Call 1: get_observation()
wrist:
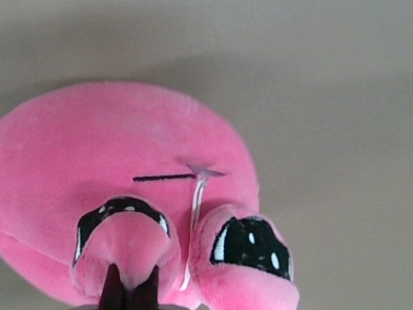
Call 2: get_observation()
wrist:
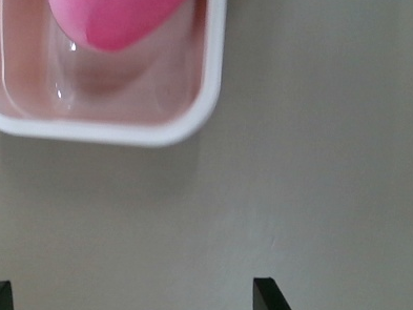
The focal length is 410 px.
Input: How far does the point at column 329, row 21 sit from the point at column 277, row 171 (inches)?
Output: around 7.2 inches
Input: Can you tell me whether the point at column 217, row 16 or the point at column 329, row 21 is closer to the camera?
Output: the point at column 217, row 16
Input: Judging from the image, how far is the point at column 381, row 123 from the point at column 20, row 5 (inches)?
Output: around 16.7 inches
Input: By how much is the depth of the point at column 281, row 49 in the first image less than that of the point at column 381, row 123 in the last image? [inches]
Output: 5.2 inches
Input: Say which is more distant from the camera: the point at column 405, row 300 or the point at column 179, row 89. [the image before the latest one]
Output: the point at column 405, row 300
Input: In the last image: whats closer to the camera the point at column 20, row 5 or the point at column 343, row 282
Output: the point at column 20, row 5
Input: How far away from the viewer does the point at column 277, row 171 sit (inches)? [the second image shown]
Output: around 19.2 inches
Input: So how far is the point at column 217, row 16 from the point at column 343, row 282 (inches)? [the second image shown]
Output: around 13.2 inches
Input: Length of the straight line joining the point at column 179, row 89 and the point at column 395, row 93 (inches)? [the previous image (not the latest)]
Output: around 7.6 inches
